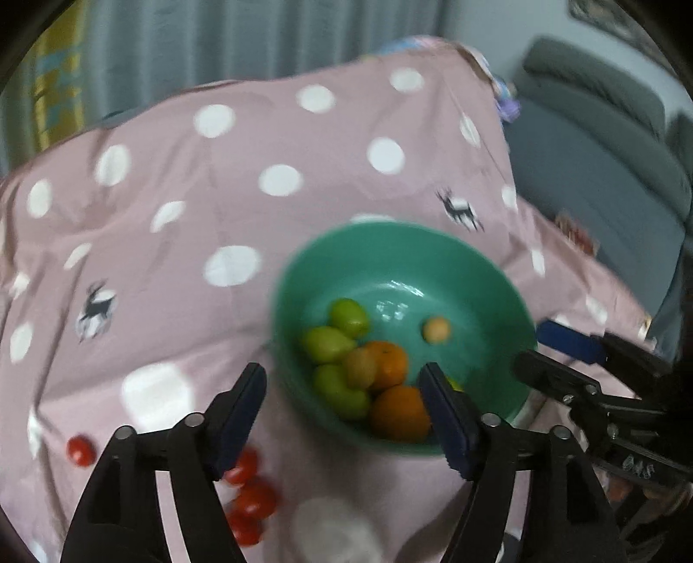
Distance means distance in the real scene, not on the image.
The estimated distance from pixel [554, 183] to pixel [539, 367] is 24 inches.
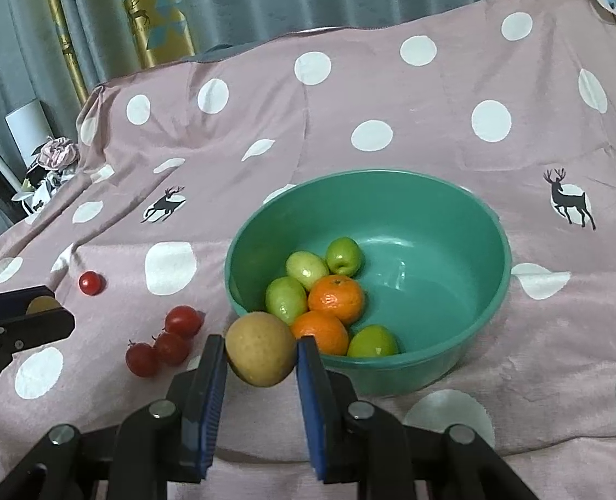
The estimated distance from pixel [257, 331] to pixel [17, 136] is 56 inches.
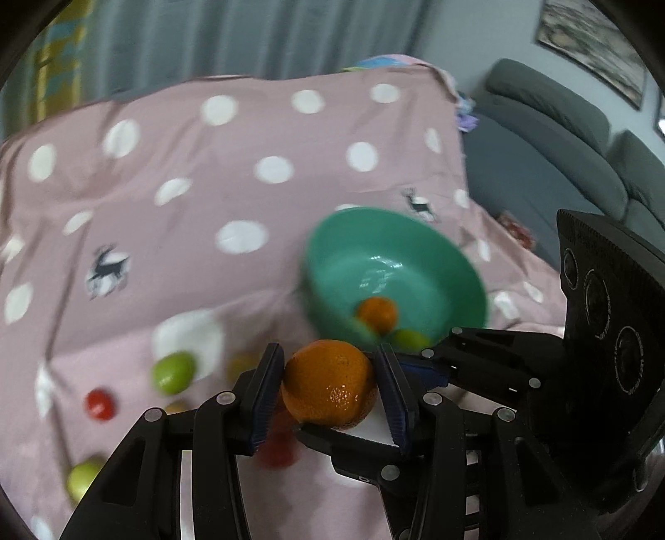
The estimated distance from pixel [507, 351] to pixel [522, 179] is 29 inches.
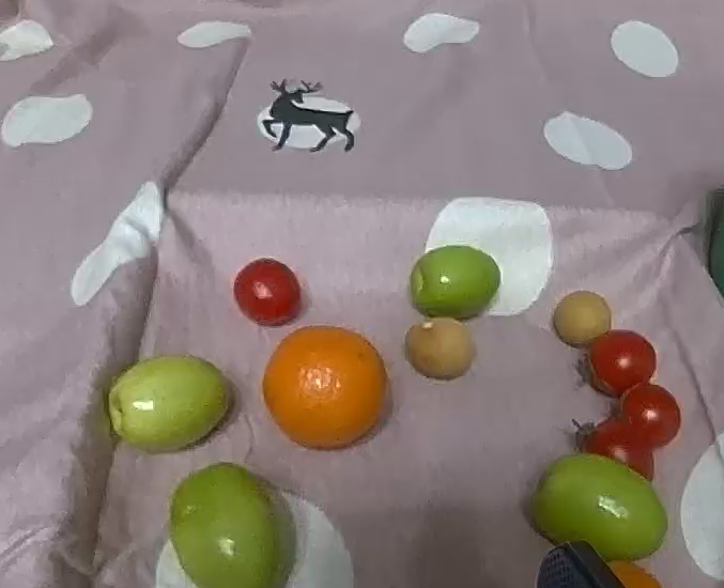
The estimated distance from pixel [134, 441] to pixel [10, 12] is 20 inches.
